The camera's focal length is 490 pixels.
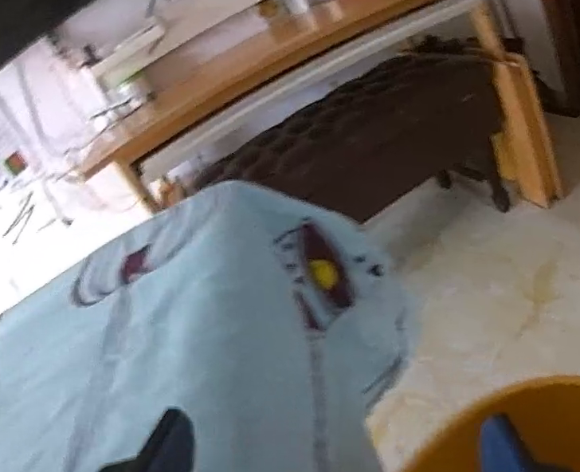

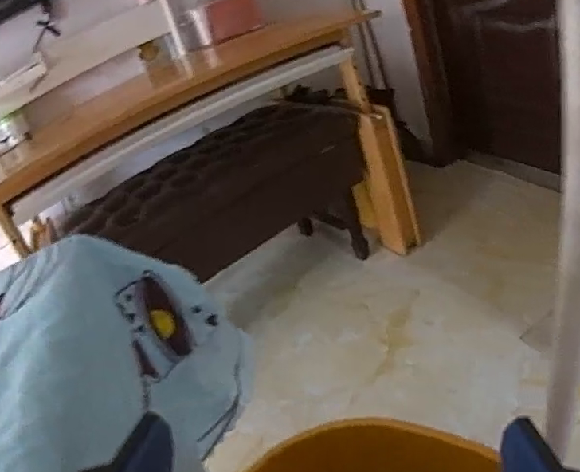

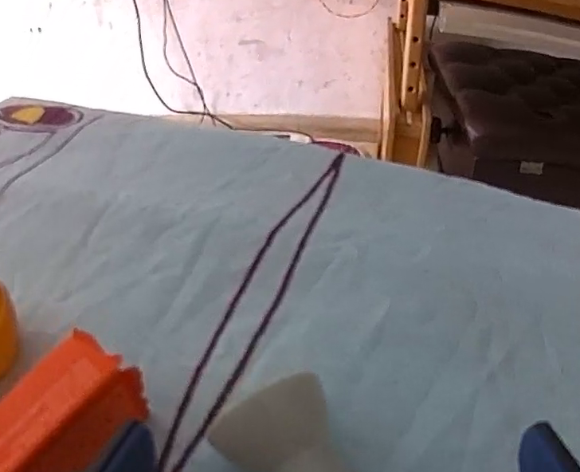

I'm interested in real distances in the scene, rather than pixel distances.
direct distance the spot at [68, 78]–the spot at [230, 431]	71.7 inches
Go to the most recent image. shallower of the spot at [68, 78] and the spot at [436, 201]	The spot at [436, 201]
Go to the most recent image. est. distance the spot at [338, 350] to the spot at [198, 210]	3.5 inches
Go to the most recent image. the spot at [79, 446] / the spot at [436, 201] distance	6.5 inches
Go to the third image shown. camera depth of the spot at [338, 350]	6.0 inches
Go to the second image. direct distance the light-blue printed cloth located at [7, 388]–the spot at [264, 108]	56.0 inches
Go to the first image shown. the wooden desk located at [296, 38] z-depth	42.4 inches
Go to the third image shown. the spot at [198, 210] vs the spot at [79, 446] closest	The spot at [79, 446]
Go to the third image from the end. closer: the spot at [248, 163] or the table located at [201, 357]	The table located at [201, 357]
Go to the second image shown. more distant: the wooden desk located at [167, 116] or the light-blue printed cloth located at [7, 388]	The wooden desk
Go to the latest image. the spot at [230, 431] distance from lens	4.3 inches
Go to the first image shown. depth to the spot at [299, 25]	50.1 inches
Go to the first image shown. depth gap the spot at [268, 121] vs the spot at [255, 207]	45.8 inches
